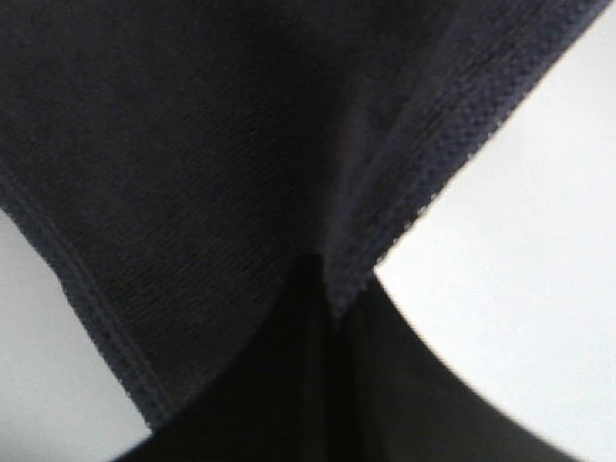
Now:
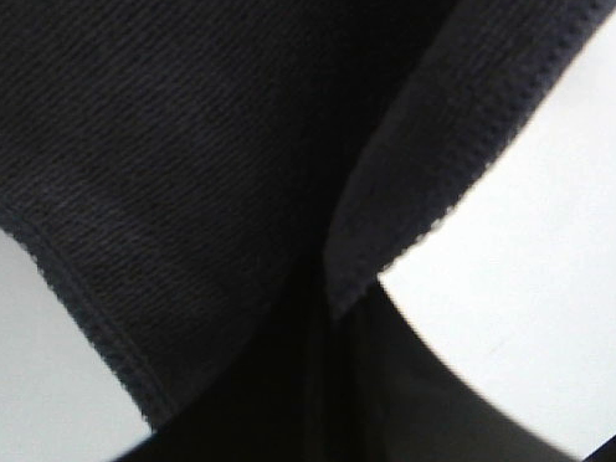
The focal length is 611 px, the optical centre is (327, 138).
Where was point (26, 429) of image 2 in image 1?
out of view
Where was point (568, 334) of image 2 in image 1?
out of view
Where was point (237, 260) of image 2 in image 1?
moved
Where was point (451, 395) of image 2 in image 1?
on the gripper
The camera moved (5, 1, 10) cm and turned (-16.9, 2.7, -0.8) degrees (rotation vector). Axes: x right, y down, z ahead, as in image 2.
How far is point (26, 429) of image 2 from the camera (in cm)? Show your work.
In image 1: out of view, so can't triangulate
Estimated depth ≈ 15.5 cm
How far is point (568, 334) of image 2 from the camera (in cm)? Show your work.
In image 1: out of view, so can't triangulate
Estimated depth ≈ 19.5 cm
